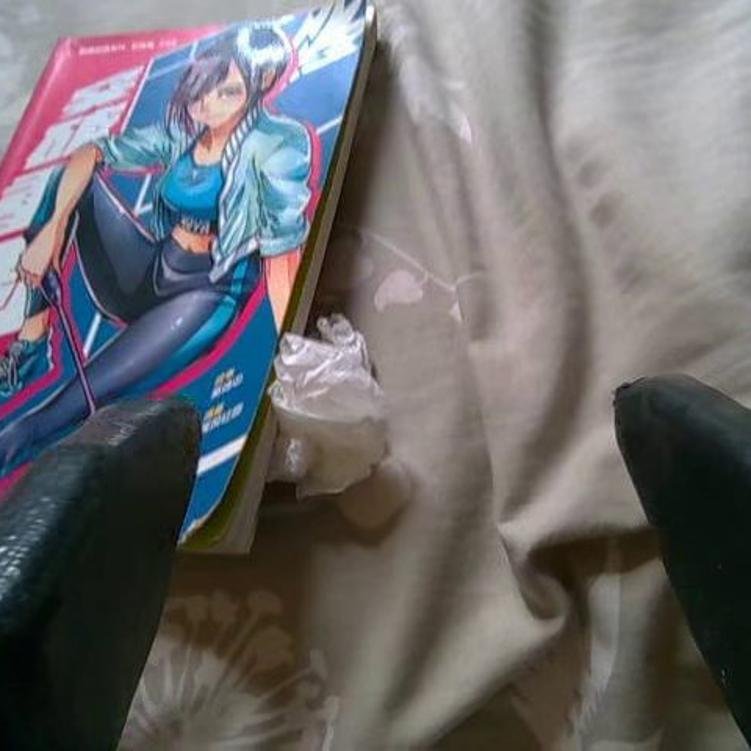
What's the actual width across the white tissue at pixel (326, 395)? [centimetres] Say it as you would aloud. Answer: three centimetres
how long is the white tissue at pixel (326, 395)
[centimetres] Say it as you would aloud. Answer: five centimetres
